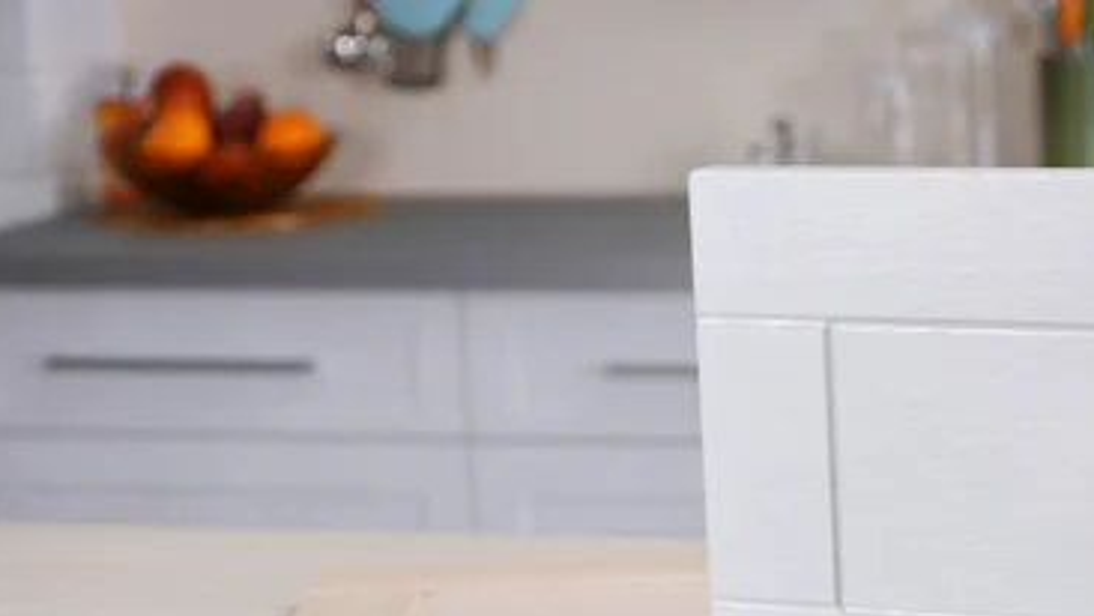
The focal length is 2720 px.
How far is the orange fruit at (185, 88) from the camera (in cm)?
346.7
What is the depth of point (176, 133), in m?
3.377
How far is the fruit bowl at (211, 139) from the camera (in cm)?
343.2
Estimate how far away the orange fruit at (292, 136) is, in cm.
343.9
